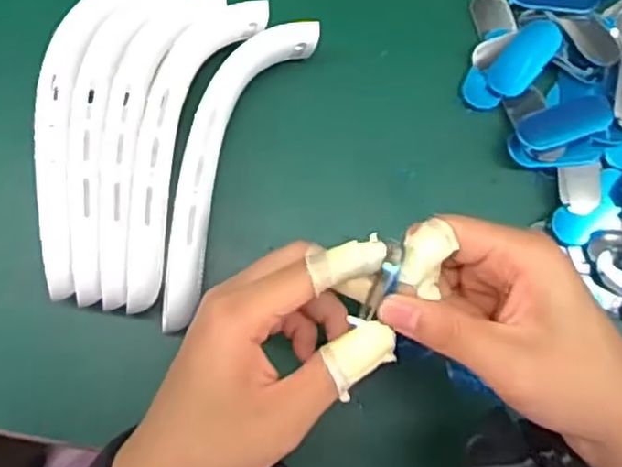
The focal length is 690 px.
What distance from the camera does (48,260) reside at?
0.375 meters

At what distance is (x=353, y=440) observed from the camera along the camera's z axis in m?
0.429

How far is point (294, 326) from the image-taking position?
1.146 feet

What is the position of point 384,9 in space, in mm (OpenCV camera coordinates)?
(48, -152, 455)

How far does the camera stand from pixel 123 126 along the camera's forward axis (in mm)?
388

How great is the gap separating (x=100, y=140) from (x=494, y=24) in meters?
0.274

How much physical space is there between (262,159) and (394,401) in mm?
162

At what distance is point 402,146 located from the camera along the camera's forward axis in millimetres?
457

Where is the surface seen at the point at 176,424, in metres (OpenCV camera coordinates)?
(-0.058, 0.077, 0.299)

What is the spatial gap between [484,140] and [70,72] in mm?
264

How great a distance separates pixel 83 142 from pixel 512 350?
0.815ft

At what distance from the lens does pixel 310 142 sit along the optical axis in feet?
1.483

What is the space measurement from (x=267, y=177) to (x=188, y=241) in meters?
0.086

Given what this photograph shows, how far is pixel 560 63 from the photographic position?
0.459 metres

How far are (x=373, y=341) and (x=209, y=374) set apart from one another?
0.070m

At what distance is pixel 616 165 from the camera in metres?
0.449

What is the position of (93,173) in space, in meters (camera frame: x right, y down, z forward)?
(-0.126, -0.035, 0.385)

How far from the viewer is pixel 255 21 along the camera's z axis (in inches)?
16.56
